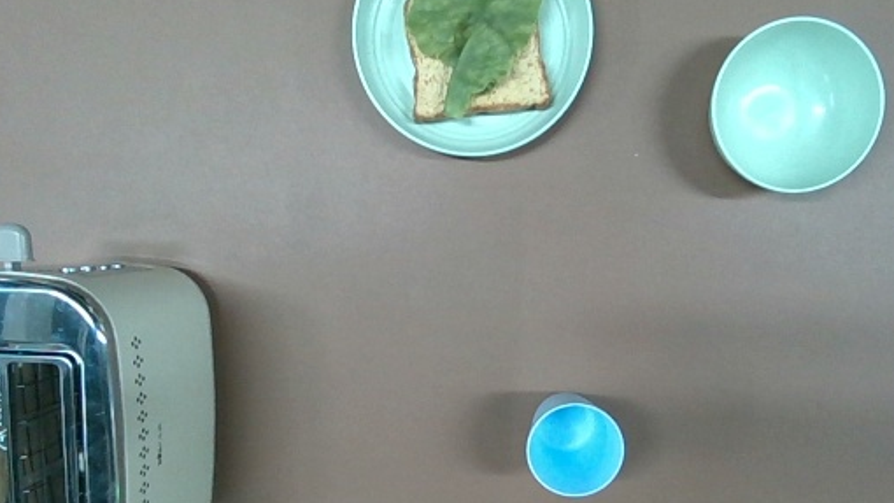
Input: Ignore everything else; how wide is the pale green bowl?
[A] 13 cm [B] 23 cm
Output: [A] 13 cm
